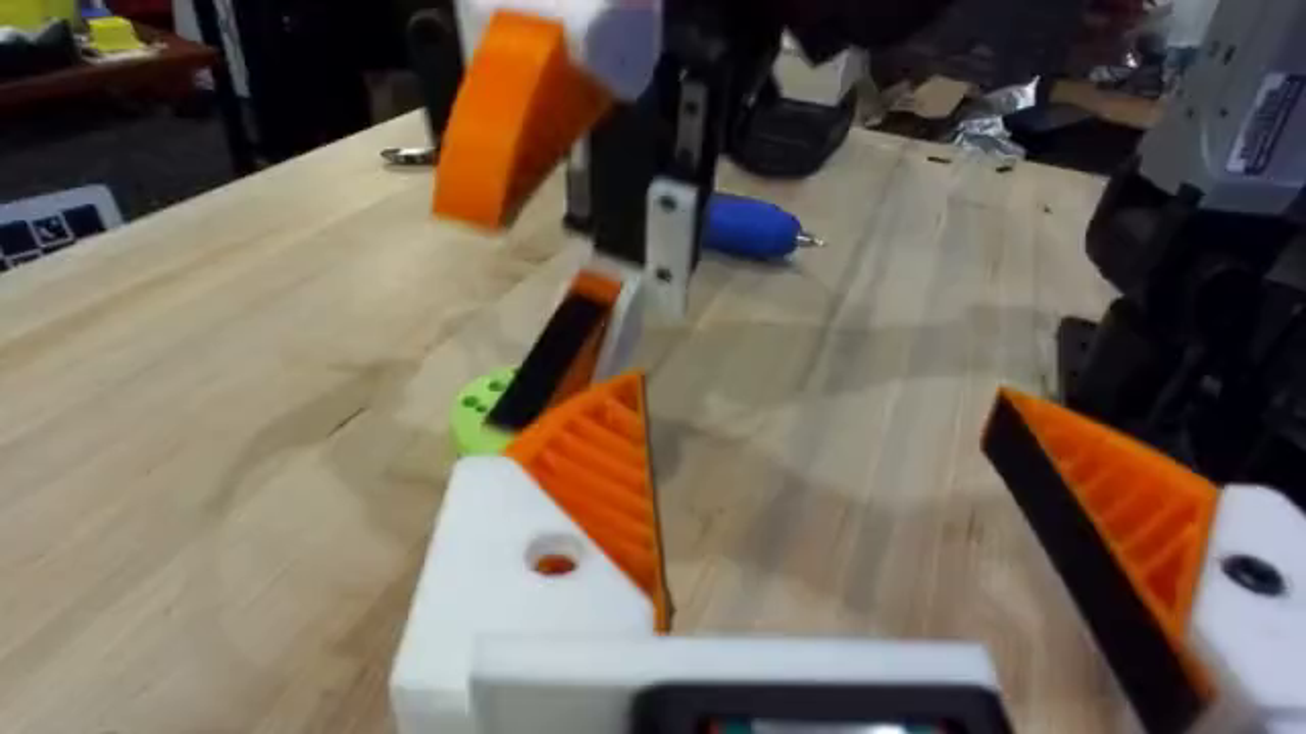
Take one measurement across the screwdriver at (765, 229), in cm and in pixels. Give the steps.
Real size ≈ 4.2 cm
Edges: (760, 257), (770, 205)
Apparent size = √((770 - 760)² + (257 - 205)²) = 53 px
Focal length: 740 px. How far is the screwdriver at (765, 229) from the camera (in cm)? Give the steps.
Distance from the camera = focal length · real size / apparent size = 740 · 4.2 / 53 = 58.6 cm
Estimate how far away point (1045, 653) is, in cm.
33.3
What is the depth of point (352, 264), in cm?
57.0
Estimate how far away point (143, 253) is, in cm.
55.8
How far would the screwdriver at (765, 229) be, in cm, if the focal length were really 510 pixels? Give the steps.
Distance from the camera = focal length · real size / apparent size = 510 · 4.2 / 53 = 40.4 cm
